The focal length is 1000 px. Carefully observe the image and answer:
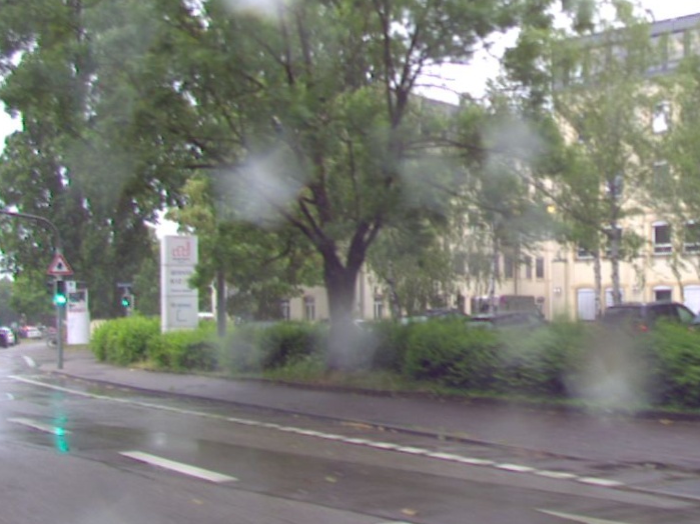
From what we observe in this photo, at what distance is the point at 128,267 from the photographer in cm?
7542

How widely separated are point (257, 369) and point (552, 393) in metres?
10.6

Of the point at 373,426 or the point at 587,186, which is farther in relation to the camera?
the point at 587,186

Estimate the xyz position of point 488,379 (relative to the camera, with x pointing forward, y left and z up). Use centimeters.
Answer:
(1845, -259, -213)

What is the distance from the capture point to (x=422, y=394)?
64.5ft

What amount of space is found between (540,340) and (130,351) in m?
21.5

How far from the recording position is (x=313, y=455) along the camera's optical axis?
13.2 metres

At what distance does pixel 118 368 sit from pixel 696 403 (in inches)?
1006

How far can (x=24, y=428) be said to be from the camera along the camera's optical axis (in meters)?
17.1

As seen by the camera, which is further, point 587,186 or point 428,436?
point 587,186

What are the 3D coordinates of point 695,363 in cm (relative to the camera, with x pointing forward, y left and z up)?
(1464, -529, -151)

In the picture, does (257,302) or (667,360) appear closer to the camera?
(667,360)

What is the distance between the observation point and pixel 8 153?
75.7 m

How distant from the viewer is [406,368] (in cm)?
2029

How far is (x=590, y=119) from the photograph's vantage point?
107 feet

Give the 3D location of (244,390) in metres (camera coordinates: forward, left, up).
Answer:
(24.54, 2.42, -3.00)

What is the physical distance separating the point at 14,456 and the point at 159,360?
61.8 ft

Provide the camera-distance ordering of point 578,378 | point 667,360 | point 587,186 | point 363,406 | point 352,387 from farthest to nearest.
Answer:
point 587,186
point 352,387
point 363,406
point 578,378
point 667,360

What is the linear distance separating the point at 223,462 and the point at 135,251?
219 feet

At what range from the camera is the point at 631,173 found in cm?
3047

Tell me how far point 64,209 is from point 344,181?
50.4 m

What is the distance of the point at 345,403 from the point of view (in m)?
20.1

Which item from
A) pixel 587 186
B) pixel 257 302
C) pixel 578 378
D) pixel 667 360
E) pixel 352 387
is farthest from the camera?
pixel 257 302
